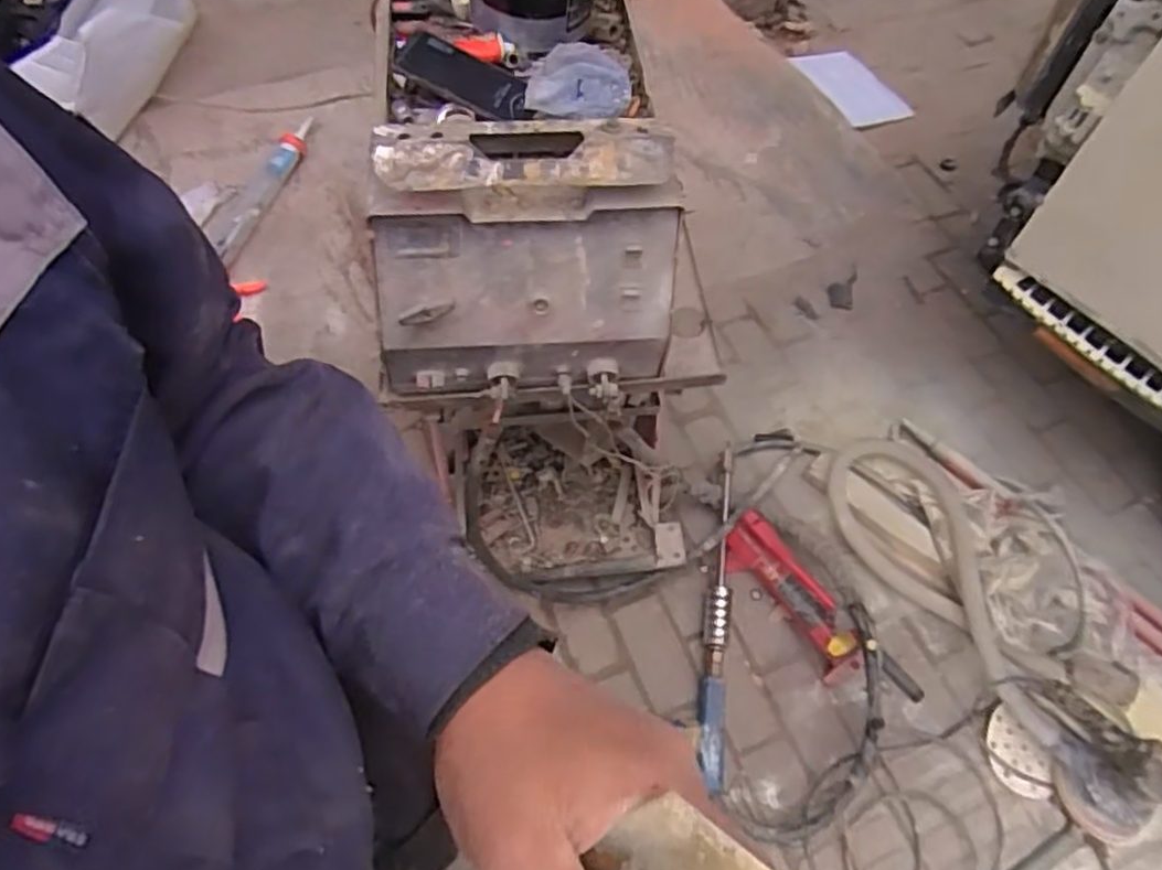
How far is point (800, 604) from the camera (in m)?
1.335
